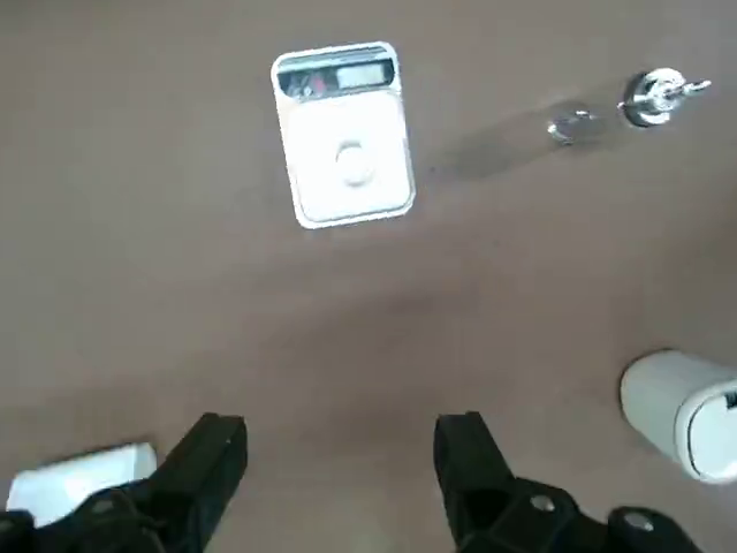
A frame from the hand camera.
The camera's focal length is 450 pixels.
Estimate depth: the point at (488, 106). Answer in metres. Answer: 0.565 m.
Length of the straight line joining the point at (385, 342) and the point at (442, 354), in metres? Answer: 0.084 m.
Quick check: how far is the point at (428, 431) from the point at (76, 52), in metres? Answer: 0.660 m.
